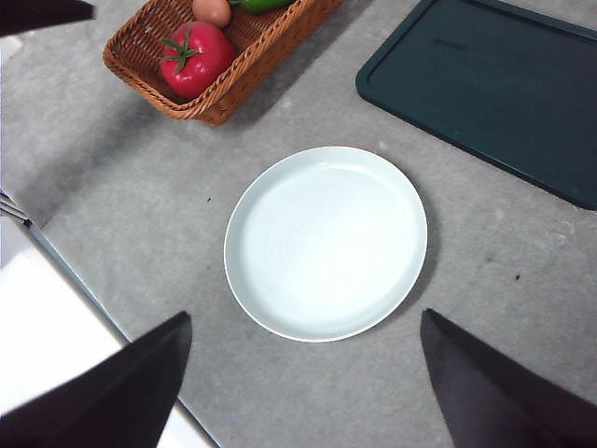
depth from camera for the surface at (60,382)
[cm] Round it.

41 cm.

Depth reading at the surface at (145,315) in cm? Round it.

41 cm.

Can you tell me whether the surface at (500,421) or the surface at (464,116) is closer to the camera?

The surface at (500,421).

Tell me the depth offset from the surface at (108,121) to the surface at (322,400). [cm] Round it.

-21 cm.

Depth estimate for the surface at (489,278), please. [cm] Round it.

34 cm.

